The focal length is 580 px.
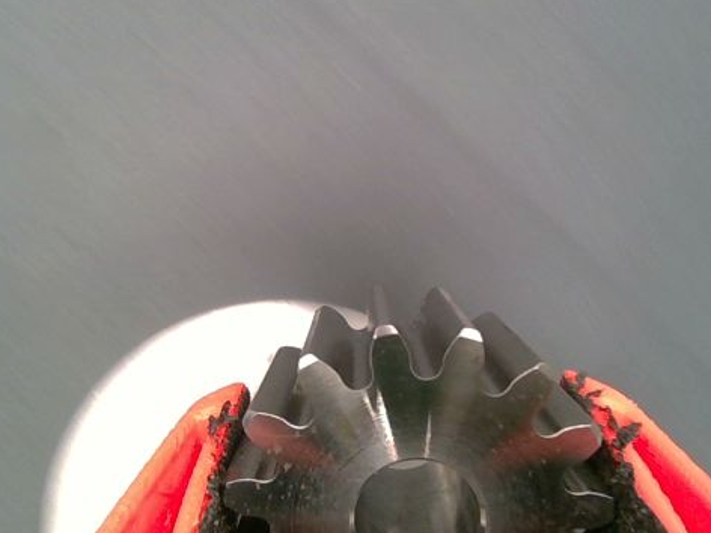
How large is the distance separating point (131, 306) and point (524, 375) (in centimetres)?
13.3

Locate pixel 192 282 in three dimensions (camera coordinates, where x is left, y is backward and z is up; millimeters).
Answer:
(49, -173, -5)

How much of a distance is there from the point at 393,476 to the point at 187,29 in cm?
14.5

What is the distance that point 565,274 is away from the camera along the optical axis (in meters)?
0.187

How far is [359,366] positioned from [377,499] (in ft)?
0.055

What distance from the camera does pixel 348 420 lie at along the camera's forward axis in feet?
0.235

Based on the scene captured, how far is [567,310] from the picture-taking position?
7.41 inches

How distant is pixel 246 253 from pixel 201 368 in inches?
1.46

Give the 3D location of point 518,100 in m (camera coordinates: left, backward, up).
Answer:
(-0.052, -0.181, 0.053)

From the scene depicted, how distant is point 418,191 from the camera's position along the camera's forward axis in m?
0.180

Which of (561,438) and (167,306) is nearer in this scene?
(561,438)

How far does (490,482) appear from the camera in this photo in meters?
0.072

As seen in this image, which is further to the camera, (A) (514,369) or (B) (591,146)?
(B) (591,146)

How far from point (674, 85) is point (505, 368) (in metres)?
0.160

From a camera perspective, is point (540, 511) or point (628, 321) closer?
point (540, 511)

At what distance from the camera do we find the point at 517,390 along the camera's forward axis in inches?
2.80

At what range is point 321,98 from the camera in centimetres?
17.4

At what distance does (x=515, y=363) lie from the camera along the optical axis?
0.240ft

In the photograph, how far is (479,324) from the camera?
84 millimetres

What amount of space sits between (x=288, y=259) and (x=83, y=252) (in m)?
0.060

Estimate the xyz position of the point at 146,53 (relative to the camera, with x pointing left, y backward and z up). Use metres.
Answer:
(0.061, -0.167, 0.063)
